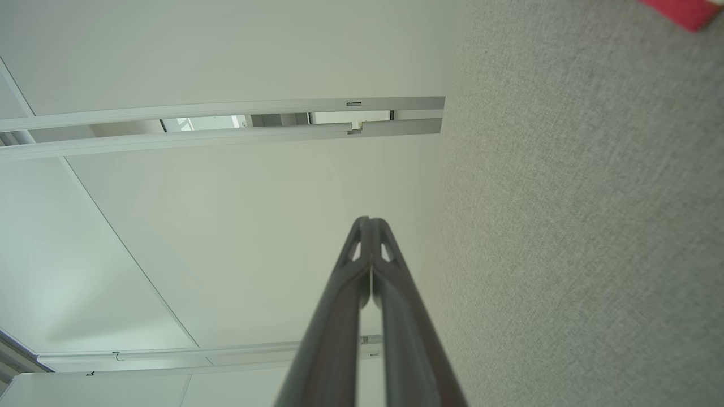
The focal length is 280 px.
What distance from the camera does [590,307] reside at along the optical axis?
152mm

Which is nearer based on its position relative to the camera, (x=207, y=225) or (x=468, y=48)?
(x=468, y=48)

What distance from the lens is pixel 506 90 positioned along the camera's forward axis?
8.82 inches

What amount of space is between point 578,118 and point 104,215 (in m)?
1.063

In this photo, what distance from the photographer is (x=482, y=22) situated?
0.265m

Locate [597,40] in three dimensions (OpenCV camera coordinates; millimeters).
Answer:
(124, -84, 139)

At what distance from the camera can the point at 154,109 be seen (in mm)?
622

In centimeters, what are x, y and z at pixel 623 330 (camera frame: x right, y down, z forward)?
(13.2, 6.5, 13.3)

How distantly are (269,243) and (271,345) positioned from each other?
548 mm

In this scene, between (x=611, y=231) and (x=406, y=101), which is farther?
(x=406, y=101)

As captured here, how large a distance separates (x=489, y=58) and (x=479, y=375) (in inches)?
12.43

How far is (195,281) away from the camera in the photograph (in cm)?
92.7

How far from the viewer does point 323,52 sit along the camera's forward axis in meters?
0.606

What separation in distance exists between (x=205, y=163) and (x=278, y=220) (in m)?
0.245

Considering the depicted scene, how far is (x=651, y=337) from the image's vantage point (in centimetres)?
12.0

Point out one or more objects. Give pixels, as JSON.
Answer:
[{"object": "garment", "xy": [681, 11]}]

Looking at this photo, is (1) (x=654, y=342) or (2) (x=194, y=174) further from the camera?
(2) (x=194, y=174)

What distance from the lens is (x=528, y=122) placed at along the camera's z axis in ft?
0.646
